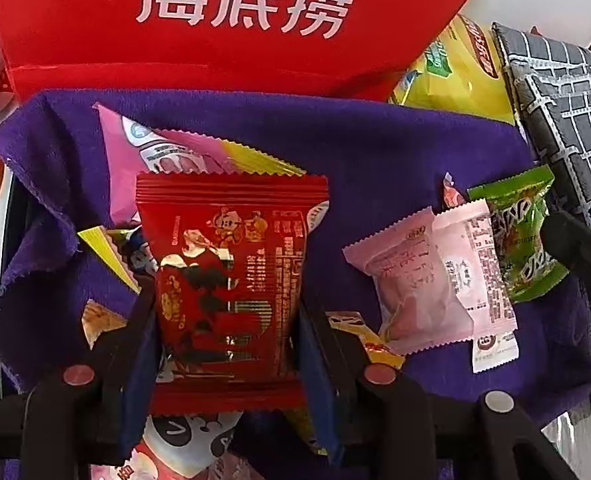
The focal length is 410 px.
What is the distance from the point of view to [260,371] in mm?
112

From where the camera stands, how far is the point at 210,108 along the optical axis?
0.20 m

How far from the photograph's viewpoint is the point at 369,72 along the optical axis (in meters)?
0.21

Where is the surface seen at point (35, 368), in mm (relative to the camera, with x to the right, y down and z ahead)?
(-93, 51, 124)

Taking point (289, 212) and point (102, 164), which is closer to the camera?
point (289, 212)

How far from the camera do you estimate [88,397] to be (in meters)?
0.07

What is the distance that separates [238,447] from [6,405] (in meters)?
0.12

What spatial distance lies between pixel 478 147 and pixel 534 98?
0.226ft

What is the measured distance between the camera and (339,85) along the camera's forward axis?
21.6cm

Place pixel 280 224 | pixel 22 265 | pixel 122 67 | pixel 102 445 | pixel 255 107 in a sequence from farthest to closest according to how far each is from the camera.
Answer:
pixel 255 107, pixel 122 67, pixel 22 265, pixel 280 224, pixel 102 445

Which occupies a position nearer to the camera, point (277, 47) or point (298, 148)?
point (277, 47)

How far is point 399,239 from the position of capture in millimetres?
213

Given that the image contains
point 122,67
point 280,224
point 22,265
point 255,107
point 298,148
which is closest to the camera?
point 280,224

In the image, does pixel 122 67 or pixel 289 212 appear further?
pixel 122 67

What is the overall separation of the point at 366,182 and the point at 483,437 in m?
0.19

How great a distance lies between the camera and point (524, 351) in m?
0.23

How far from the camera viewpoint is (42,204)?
0.15m

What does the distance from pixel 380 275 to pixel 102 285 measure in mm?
138

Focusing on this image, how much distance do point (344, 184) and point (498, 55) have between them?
21.2 cm

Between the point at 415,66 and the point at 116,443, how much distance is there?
0.864ft

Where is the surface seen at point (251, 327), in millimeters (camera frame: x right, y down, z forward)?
(-11, 23, 107)

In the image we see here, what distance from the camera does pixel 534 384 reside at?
23.1 centimetres

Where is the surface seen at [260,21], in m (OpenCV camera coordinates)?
(-0.013, -0.097, 0.164)
